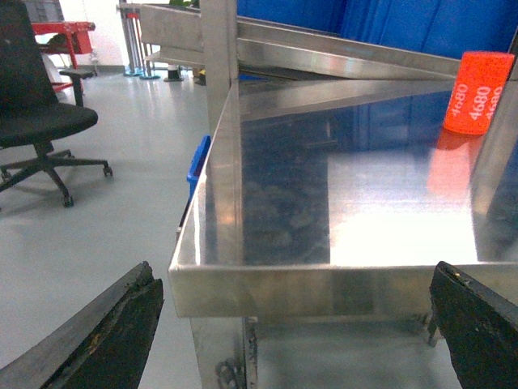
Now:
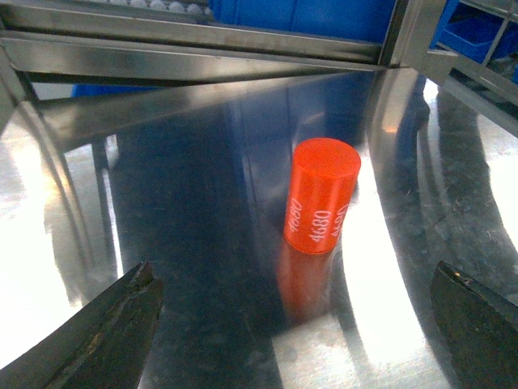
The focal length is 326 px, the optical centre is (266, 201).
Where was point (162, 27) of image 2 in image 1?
[330, 43]
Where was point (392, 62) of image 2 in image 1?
[511, 77]
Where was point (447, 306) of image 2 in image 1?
on the gripper
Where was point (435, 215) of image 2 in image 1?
out of view
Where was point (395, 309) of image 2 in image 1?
out of view
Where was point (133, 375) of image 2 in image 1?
on the gripper
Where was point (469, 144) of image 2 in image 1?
out of view
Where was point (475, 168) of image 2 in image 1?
out of view
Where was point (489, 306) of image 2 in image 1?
on the gripper
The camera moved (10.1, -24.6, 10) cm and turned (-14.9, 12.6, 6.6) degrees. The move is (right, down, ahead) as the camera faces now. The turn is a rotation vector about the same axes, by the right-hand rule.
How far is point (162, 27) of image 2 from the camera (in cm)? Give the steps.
Match in image 1: (330, 43)
Lens distortion: small
Corrected for the turn = (330, 43) rotated by (14.9, -12.6, -6.6) degrees = (235, -80)
Shift in y = -80 - 27 = -107 px
Pixels from centre = -80 - 201 = -281 px
Depth = (focal length × move down - pixels from centre × move ahead) / shift = (326 × (-24.6) - (-281) × 10) / (-107) = (-8019.6 - (-2810)) / (-107) = -5209.6 / (-107) = 48.7 cm
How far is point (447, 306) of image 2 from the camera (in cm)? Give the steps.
Match in image 1: it moves with the camera, so can't triangulate
Depth by eye ≈ 9.2 cm
